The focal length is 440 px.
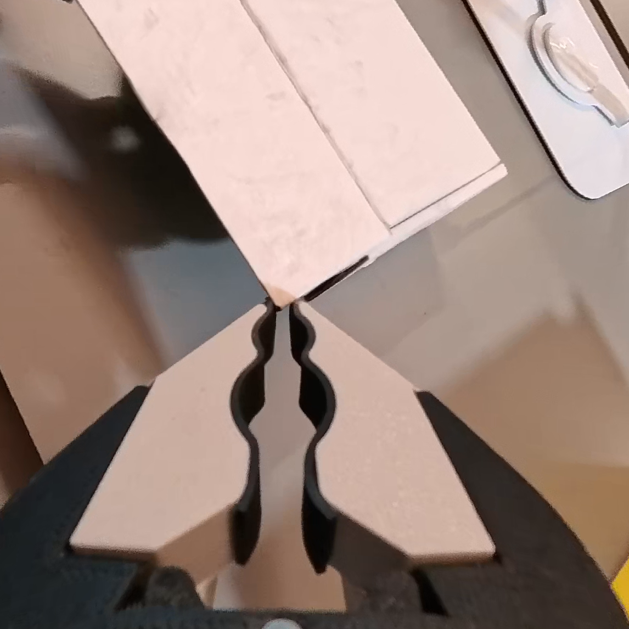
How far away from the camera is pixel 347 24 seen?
182 millimetres

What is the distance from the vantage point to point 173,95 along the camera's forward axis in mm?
134

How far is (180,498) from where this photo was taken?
68mm

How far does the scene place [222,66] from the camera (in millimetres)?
144

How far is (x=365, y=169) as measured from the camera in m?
0.160

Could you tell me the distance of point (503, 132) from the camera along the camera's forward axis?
337 mm

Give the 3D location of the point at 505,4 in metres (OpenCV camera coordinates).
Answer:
(0.152, -0.248, 0.387)

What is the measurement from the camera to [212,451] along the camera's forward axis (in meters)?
0.077

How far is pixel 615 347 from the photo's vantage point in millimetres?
320

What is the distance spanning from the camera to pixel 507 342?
0.270 m

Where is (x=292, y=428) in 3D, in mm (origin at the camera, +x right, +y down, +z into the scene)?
(-10, 50, 189)

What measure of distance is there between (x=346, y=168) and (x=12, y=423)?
0.646 ft

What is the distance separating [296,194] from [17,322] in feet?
0.358

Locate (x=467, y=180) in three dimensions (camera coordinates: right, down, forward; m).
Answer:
(0.063, -0.055, 0.194)

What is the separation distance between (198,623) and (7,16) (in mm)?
242
